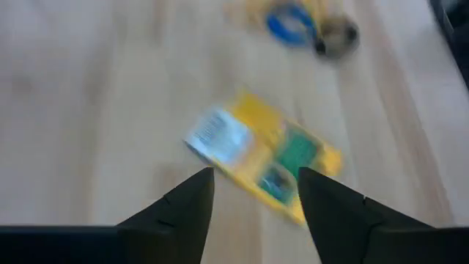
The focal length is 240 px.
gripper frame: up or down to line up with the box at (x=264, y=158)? down
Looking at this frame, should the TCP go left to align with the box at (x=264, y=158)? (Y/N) N
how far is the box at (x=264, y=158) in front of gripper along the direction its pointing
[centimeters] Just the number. 9.1
